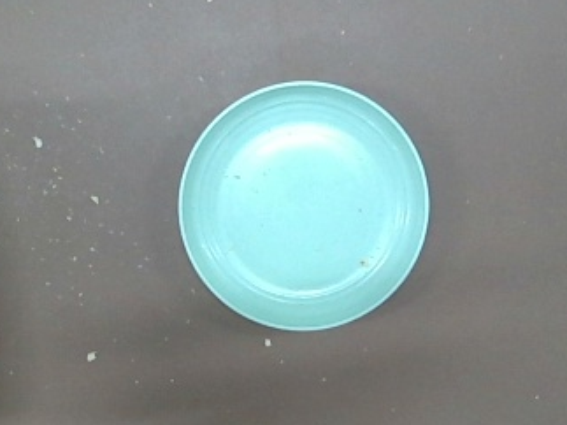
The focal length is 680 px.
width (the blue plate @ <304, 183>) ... 19.7 cm.
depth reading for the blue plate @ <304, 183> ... 55.0 cm.
